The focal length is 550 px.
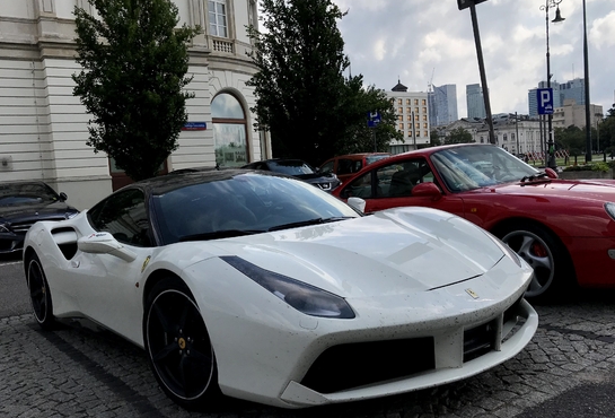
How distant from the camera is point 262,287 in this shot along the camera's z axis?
236 cm

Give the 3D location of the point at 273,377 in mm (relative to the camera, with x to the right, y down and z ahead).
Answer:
(-138, 686, 2250)

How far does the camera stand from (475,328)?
8.14 feet

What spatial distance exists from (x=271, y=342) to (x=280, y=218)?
123cm

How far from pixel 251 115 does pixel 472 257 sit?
2408cm

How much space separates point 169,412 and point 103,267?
44.1 inches

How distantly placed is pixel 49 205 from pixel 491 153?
872 centimetres

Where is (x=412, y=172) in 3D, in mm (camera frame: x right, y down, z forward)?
(1024, -360, 5424)

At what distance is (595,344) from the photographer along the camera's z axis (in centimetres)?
341

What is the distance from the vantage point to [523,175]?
207 inches

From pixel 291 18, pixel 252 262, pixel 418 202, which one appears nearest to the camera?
pixel 252 262

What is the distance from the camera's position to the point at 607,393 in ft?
8.86

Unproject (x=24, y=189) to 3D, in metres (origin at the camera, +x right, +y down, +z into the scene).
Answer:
(-6.04, -0.42, 11.52)

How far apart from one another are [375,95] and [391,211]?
16628 millimetres

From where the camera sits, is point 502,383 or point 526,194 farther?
point 526,194

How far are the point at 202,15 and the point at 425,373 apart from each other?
23842mm

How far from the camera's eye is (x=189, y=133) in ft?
76.8

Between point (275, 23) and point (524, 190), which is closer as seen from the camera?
point (524, 190)

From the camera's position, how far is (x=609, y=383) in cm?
282

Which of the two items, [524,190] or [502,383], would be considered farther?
[524,190]

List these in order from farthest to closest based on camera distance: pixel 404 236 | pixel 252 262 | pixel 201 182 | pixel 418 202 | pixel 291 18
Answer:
1. pixel 291 18
2. pixel 418 202
3. pixel 201 182
4. pixel 404 236
5. pixel 252 262

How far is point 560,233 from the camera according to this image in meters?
4.03

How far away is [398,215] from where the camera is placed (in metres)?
3.60
